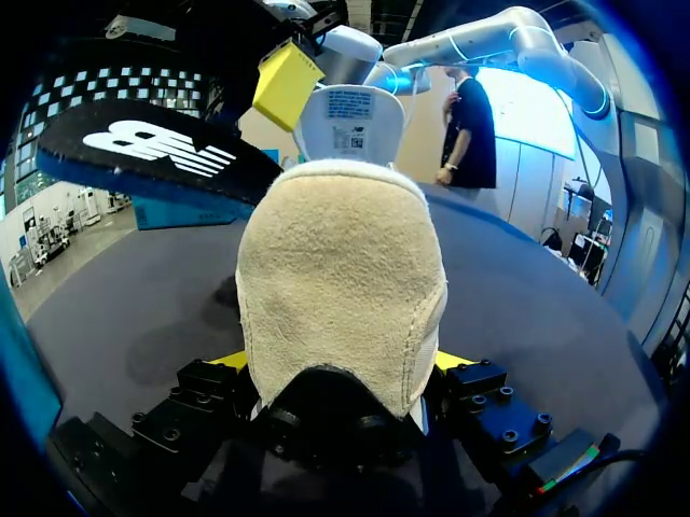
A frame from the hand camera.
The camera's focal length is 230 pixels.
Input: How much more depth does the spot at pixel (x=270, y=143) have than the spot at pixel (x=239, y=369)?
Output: Approx. 218.3 cm.
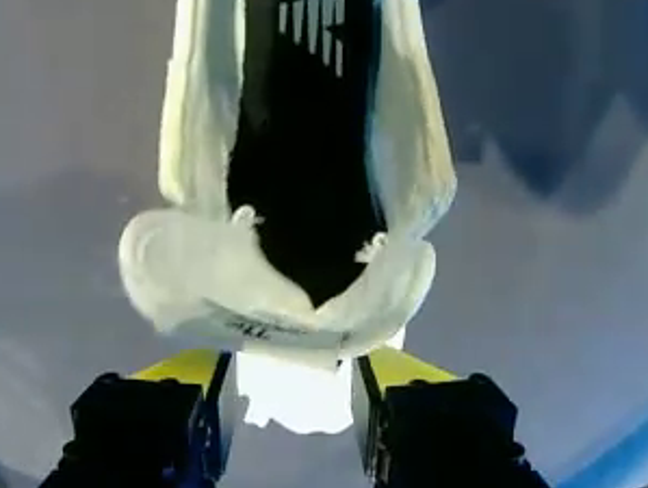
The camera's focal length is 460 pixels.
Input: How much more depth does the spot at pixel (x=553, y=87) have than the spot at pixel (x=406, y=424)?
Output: Approx. 13.5 cm.
